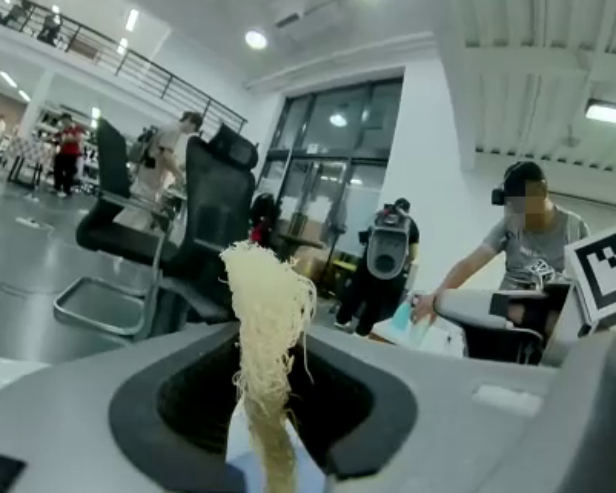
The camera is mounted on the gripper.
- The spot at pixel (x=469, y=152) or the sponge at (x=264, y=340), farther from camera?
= spot at pixel (x=469, y=152)
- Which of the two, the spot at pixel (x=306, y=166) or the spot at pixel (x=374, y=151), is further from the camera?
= spot at pixel (x=306, y=166)
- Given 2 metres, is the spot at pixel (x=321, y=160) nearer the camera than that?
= No.
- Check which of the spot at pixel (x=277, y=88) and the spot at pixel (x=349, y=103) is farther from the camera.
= spot at pixel (x=277, y=88)
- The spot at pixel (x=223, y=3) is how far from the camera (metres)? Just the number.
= 2.78
